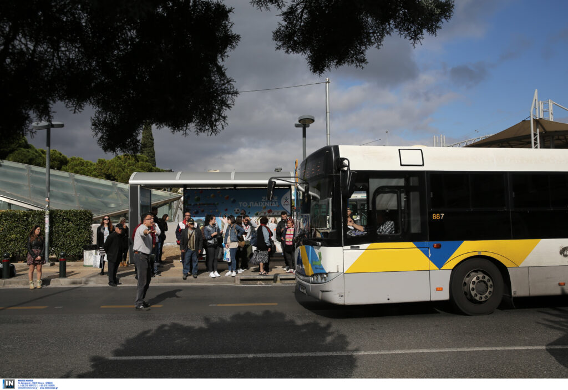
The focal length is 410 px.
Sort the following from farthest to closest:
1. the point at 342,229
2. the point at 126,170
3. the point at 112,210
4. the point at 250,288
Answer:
the point at 126,170 > the point at 112,210 > the point at 250,288 > the point at 342,229

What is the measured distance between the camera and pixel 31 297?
9.69 m

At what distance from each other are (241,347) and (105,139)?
12.5ft

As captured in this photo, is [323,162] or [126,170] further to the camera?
[126,170]

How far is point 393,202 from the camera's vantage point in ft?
22.9

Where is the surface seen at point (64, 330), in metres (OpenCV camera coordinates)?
(-3.43, 2.11, 6.46)

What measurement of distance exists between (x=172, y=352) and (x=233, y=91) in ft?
13.2

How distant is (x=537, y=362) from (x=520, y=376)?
578mm

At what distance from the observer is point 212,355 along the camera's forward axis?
5035 mm

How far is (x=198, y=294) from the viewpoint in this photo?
32.2 ft

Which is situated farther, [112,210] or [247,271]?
[112,210]

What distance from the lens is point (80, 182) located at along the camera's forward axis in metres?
23.1

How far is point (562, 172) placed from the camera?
753cm

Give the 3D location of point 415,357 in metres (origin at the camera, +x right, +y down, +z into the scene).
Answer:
(1.56, 1.92, 4.89)

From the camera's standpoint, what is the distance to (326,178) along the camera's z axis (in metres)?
7.11

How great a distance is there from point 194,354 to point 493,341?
3.92m

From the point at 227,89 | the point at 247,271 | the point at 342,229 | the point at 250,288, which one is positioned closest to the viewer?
the point at 227,89

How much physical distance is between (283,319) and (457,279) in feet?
9.85

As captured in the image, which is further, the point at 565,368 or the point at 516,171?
the point at 516,171

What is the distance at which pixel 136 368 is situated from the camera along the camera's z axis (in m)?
4.59

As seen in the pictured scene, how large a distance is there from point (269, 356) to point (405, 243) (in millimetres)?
3119

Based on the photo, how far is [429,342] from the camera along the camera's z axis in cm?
555

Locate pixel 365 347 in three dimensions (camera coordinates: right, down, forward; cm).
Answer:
(105, 196, 532)
